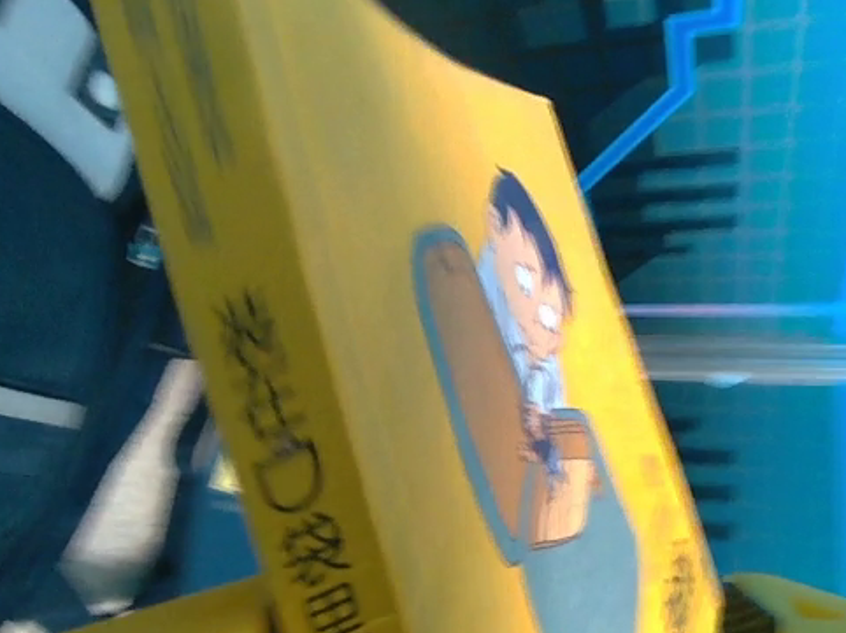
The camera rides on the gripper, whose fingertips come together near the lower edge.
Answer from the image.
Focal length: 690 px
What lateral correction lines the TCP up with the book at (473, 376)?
0.7 cm left
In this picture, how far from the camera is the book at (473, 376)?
10.4 cm
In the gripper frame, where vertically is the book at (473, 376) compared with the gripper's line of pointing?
2.3 cm up
